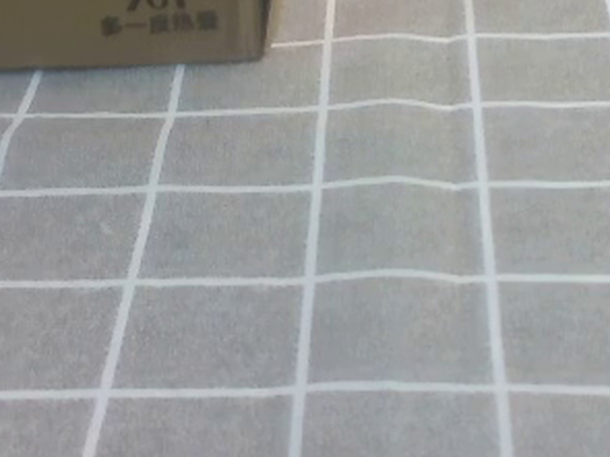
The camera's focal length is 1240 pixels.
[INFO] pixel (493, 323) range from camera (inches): 12.3
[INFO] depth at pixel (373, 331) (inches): 12.3
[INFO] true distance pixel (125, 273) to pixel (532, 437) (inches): 4.6
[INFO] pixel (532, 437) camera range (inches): 11.2
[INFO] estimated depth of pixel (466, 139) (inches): 14.6
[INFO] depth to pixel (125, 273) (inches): 13.2
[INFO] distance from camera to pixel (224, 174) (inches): 14.4
